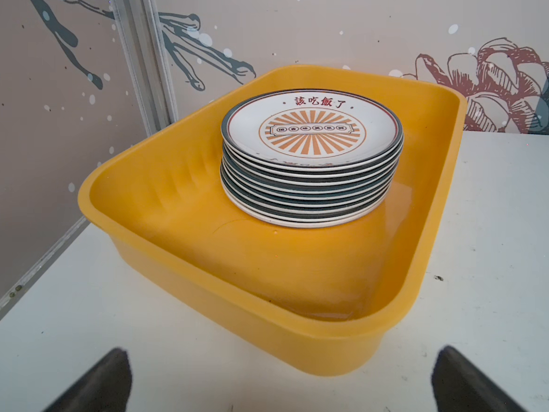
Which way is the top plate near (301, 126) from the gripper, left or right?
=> right
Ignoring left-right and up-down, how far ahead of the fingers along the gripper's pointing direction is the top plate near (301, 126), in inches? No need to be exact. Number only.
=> 11
